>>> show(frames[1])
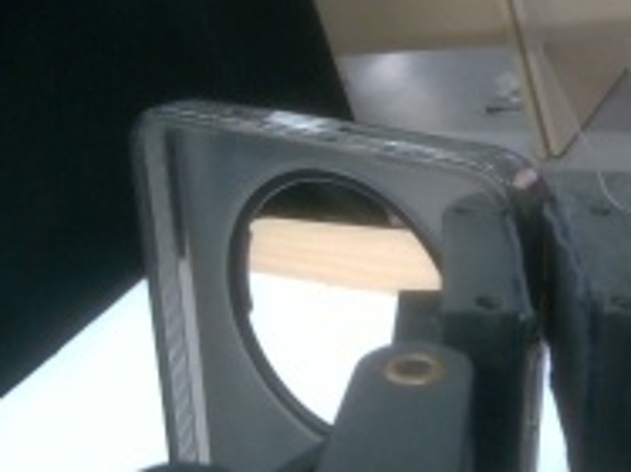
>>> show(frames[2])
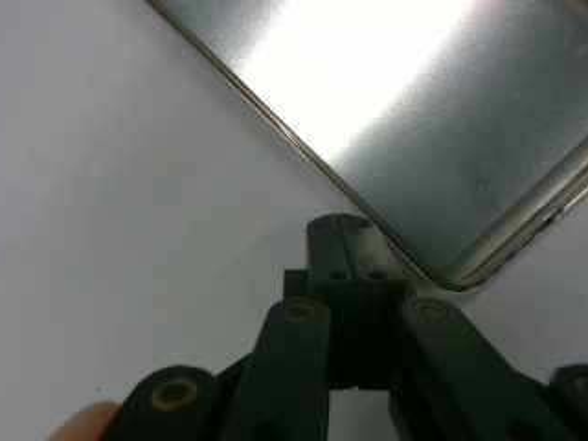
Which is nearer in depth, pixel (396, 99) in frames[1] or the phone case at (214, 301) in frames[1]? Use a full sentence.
Of pixel (396, 99) in frames[1] and the phone case at (214, 301) in frames[1], the shallower in depth is the phone case at (214, 301) in frames[1].

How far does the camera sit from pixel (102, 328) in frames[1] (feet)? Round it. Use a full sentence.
The camera sees pixel (102, 328) in frames[1] at a depth of 2 ft.

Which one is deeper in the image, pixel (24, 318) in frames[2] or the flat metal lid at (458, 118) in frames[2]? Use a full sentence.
Between the flat metal lid at (458, 118) in frames[2] and pixel (24, 318) in frames[2], the one lying at greater depth is pixel (24, 318) in frames[2].

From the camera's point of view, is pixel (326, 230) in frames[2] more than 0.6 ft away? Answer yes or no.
no

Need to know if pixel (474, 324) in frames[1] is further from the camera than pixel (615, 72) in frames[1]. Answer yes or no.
no

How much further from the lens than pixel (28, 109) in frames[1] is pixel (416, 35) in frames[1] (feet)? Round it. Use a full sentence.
The distance from the camera to pixel (416, 35) in frames[1] exceeds that to pixel (28, 109) in frames[1] by 2 ft.

